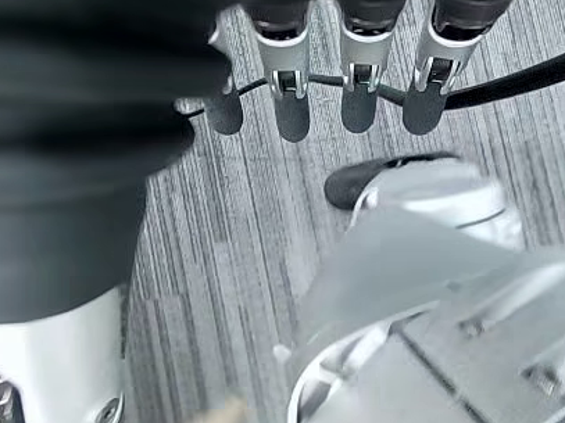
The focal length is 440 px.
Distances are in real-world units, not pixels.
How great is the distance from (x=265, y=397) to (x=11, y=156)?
0.664m

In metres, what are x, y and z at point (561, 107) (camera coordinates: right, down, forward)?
(0.365, -0.136, 0.599)

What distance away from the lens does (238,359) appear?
2.164 ft

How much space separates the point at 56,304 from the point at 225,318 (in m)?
0.627

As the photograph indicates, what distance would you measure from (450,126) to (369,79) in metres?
0.511

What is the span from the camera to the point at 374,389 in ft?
0.395

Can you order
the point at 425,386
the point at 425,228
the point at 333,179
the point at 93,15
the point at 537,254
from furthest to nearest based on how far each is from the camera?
the point at 333,179, the point at 425,228, the point at 537,254, the point at 425,386, the point at 93,15

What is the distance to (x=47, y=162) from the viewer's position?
5.1 centimetres

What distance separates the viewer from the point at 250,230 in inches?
26.40

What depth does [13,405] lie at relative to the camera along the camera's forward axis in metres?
0.070

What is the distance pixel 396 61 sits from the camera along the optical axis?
64.3 centimetres

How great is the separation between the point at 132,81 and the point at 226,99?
0.108 meters

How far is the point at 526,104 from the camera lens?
1.990ft

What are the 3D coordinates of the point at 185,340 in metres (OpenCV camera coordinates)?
(-0.154, 0.203, 0.677)

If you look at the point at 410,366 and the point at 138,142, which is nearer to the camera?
the point at 138,142

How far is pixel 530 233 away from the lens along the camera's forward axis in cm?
59.6

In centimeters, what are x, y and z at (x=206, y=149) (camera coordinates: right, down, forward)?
(-12.2, -9.8, 69.2)

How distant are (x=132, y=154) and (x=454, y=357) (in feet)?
0.330

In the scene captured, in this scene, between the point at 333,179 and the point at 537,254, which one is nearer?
the point at 537,254

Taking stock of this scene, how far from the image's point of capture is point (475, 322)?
0.125 meters

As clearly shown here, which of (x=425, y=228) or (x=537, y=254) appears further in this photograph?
(x=425, y=228)

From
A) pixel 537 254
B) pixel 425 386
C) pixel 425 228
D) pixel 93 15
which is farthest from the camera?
pixel 425 228

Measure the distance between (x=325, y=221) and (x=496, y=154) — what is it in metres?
0.247
